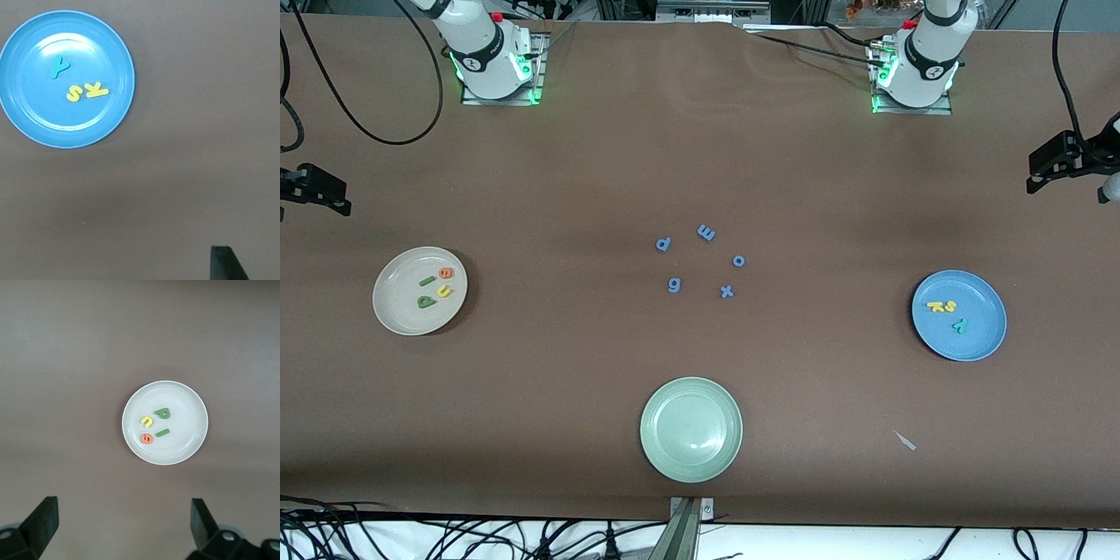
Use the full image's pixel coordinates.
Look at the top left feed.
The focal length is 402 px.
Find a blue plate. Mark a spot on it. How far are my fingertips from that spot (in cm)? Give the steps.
Where the fingertips would meet: pixel (93, 255), depth ≈ 16.4 cm
Blue plate: pixel (26, 116), depth ≈ 58.8 cm
Forward = object depth - fingertip depth = 58.8 - 16.4 = 42.4 cm
Right of the fingertips ≈ -12.6 cm
Down from the fingertips ≈ -4.4 cm
Total distance = sqrt(forward^2 + right^2 + down^2) = sqrt(42.4^2 + (-12.6)^2 + (-4.4)^2) = 44.5 cm
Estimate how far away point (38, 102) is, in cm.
58.9
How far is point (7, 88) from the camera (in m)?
0.578
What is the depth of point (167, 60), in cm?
59.3
